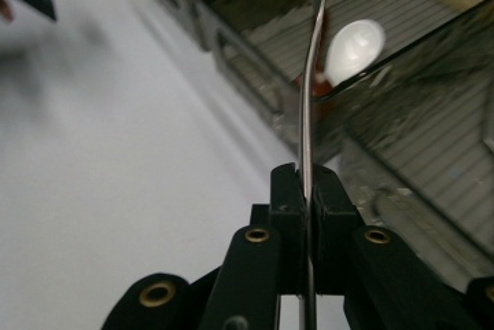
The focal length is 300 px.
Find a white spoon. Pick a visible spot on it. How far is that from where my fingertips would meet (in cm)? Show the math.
Where the fingertips would meet: at (293, 182), depth ≈ 11.2 cm
White spoon: at (356, 47), depth ≈ 26.4 cm
Ahead = object depth - fingertip depth = 26.4 - 11.2 = 15.2 cm
Right of the fingertips ≈ 6.8 cm
Down from the fingertips ≈ -11.1 cm
Straight-line distance = √(ahead² + right² + down²) = √(15.2² + 6.8² + (-11.1)²) = 20.0 cm
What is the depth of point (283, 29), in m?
0.31
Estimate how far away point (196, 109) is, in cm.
26.6
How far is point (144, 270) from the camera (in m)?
0.20
